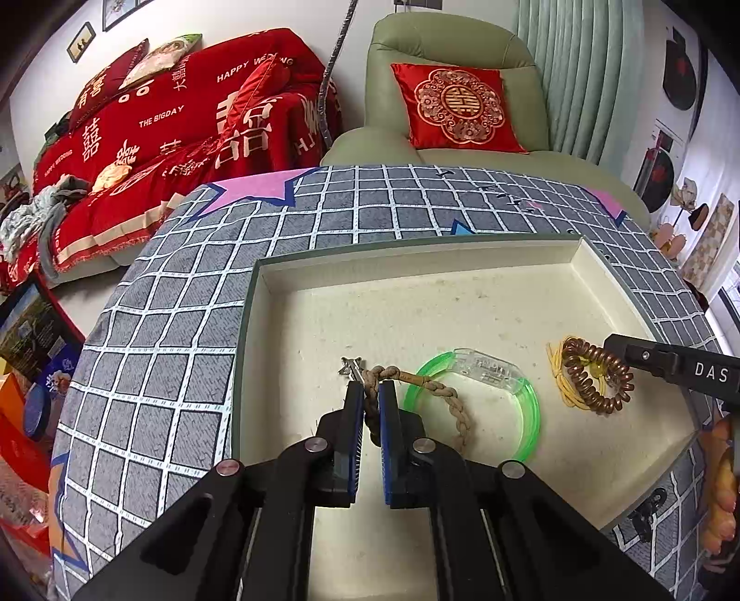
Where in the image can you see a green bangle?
[532,416]

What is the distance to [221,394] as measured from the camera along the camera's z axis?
0.509 ft

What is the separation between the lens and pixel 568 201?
335 mm

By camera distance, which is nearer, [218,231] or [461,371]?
[461,371]

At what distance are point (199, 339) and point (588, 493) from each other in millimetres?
277

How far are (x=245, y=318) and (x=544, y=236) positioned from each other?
0.788 feet

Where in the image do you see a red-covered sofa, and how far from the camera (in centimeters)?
[162,134], 90.6 centimeters

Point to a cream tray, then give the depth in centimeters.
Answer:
(416, 259), 20.4 centimeters

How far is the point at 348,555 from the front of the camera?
100 mm

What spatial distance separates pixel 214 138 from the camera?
0.851 m

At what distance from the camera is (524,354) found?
0.169 m

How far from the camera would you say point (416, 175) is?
346mm

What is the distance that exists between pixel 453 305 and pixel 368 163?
1.460ft

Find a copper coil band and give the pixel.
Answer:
[597, 382]

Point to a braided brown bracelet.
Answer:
(456,409)

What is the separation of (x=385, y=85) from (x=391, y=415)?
3.605 ft

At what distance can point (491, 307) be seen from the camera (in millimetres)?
195

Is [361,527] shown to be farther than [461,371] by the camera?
No

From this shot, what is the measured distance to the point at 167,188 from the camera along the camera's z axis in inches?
26.44

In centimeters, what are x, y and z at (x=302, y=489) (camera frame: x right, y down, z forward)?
(-1.7, 4.3, 6.0)

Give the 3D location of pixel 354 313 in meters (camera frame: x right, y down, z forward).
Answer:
(-0.013, -0.002, 0.192)

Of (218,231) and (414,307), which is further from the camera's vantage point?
(218,231)

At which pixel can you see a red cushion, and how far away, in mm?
[456,109], 704 mm
